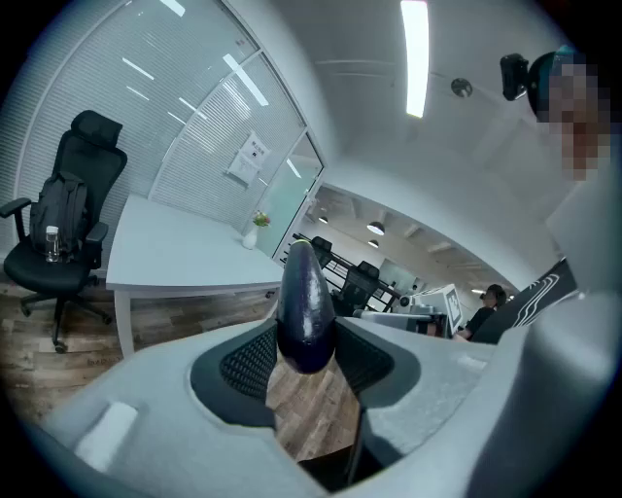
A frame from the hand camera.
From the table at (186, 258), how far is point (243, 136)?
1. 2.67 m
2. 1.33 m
2

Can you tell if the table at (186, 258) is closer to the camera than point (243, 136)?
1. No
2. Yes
2

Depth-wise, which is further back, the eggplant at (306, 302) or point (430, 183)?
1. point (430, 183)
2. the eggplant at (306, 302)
1

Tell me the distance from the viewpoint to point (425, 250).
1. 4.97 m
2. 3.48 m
1

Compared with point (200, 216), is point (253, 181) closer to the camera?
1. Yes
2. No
2

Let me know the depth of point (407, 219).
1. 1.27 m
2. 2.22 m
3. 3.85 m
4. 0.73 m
2

